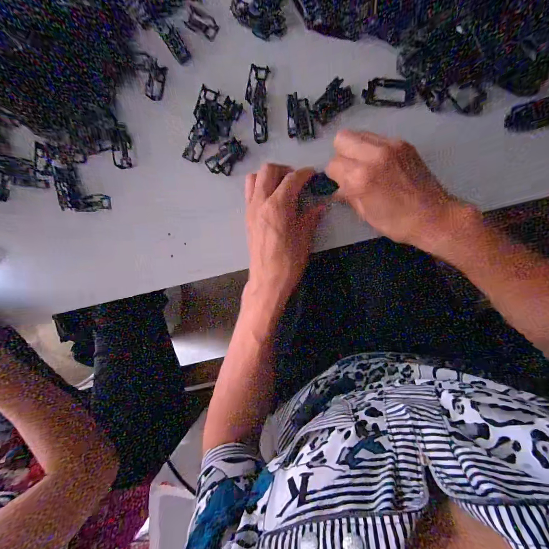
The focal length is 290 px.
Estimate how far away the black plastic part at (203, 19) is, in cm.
32.6
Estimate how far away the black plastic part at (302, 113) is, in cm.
30.8
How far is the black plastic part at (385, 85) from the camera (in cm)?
29.9
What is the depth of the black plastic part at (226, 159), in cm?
33.2
